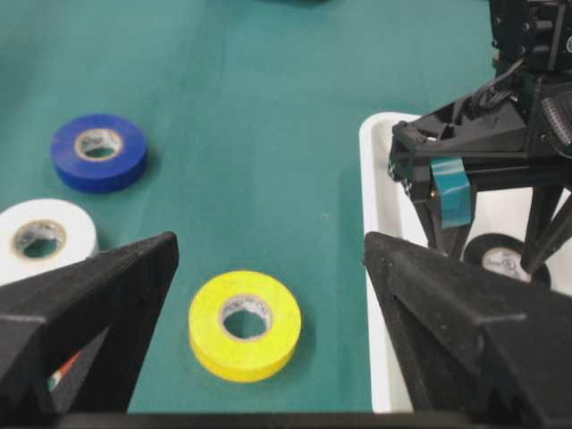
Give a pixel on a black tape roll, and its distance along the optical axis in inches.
(500, 259), 17.1 inches
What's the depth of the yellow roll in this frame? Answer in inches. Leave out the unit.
15.4
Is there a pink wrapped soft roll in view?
nope
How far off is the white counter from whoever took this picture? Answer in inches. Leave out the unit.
not in this picture
